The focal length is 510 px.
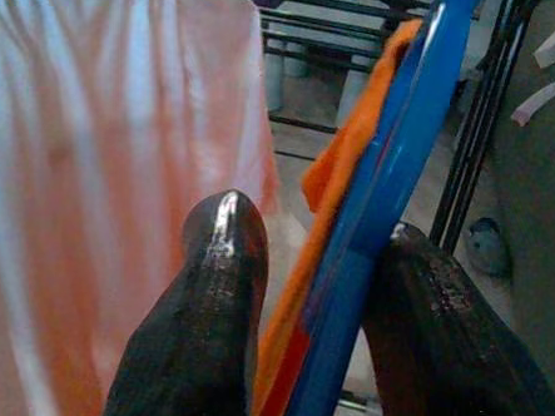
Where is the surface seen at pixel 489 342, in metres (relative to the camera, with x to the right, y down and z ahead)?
(0.027, 0.017, 0.064)

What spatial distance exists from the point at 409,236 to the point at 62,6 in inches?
8.55

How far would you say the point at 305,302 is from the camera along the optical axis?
91mm

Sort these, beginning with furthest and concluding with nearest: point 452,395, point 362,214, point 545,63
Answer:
point 545,63 → point 362,214 → point 452,395

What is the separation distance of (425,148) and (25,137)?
7.63 inches

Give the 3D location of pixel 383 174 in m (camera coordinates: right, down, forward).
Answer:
(0.017, -0.005, 0.081)

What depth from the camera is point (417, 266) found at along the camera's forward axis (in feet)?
0.254

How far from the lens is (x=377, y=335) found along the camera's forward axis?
0.083 m

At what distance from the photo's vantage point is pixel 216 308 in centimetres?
6.6

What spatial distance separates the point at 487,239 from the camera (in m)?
1.095

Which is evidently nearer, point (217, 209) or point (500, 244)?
point (217, 209)

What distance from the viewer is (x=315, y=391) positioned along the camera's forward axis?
7.4 cm

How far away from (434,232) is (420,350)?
2.278 ft

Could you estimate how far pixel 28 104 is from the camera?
0.727ft

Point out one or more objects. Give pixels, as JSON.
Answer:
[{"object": "blue hanger", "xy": [406, 139]}]

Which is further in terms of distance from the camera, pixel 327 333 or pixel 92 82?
pixel 92 82

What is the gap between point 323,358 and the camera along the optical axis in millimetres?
76

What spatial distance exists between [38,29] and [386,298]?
0.714ft
